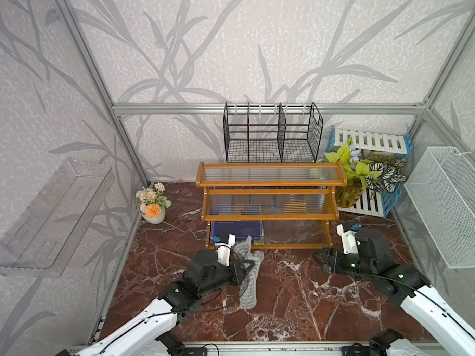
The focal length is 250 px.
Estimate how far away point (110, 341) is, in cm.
46.0
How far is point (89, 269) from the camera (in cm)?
86.2
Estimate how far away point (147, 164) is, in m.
1.19
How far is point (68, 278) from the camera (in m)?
0.77
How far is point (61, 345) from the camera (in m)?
0.74
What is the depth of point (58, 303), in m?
0.73
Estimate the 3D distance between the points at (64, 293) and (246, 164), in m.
0.69
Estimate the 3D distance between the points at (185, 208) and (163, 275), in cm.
32.3
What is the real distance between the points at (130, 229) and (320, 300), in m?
0.84
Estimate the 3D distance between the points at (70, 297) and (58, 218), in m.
0.25
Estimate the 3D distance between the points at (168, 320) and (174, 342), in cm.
18.8
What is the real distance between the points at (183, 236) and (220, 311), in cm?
34.7
